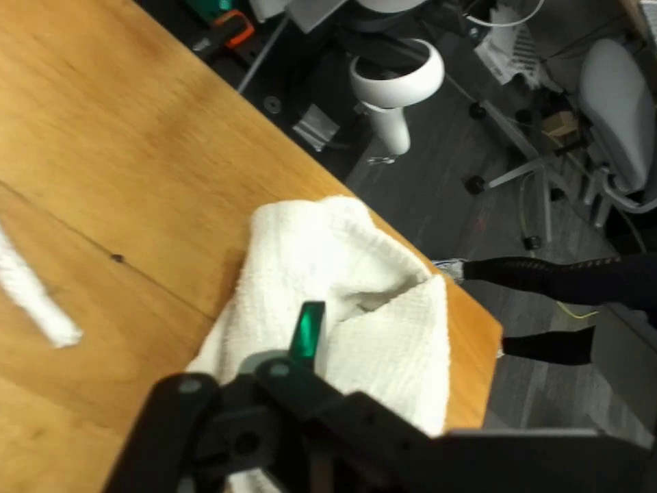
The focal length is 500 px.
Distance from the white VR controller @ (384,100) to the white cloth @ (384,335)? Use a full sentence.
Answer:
Going straight from the white cloth @ (384,335) to the white VR controller @ (384,100) covers 30.0 cm.
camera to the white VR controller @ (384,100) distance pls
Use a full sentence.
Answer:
By my estimate, the white VR controller @ (384,100) is 50.9 cm from the camera.
